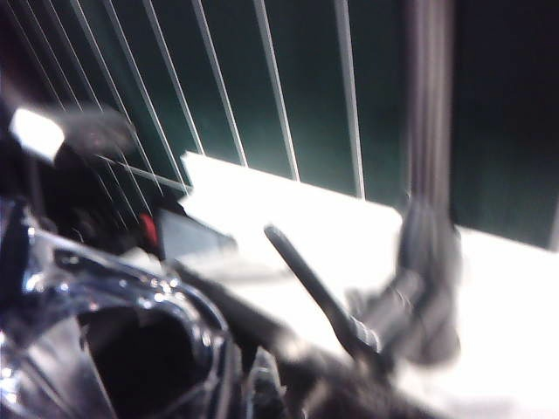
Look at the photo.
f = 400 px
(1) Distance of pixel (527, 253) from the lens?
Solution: It's about 29 centimeters away.
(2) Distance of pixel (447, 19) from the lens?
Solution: It's about 17 centimeters away.
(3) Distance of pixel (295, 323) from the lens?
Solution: It's about 35 centimeters away.
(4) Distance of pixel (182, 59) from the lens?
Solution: It's about 43 centimeters away.
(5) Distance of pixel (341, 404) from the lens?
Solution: It's about 29 centimeters away.
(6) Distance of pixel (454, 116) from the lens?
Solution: It's about 20 centimeters away.
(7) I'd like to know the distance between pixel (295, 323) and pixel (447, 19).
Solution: About 26 centimeters, straight-line.
